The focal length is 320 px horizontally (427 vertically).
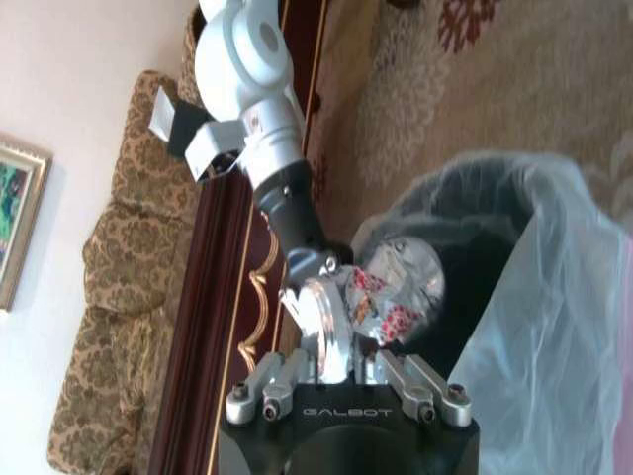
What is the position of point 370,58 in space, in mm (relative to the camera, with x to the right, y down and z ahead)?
(178, -504, 1188)

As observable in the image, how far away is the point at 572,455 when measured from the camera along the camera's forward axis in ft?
1.40

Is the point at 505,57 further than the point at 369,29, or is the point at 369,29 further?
the point at 369,29

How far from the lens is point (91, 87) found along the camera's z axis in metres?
2.19

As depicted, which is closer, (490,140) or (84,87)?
(490,140)

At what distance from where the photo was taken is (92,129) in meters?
2.19

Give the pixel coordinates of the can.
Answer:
[390,291]

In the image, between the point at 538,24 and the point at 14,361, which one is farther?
the point at 14,361

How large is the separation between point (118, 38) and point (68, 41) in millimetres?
289

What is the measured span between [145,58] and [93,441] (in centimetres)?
194.6

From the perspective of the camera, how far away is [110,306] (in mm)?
1990

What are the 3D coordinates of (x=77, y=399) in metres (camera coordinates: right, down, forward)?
(-1.477, 0.716, 1.931)

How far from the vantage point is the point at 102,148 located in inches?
87.23

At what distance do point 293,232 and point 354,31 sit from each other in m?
1.22

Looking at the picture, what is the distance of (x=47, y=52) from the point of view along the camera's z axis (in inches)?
82.31

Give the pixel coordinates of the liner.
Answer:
(553,298)

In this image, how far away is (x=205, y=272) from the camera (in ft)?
2.05

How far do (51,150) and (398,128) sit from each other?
2.30 metres

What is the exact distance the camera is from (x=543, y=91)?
58.1 cm
